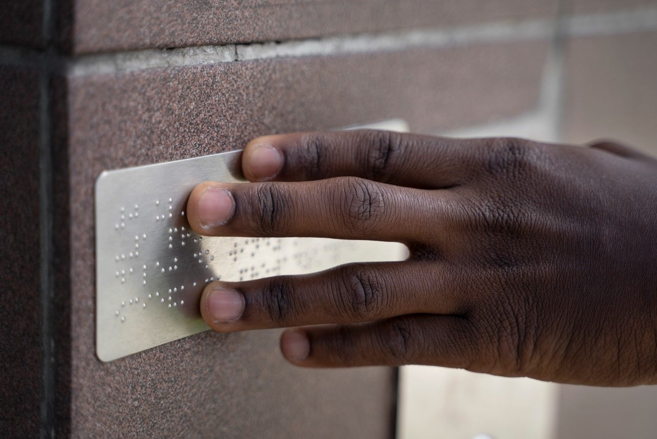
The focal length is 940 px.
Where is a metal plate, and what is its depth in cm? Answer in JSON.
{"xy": [182, 257], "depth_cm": 34.7}
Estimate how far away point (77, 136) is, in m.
0.305
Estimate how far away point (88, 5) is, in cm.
30.1
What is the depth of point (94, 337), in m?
0.323
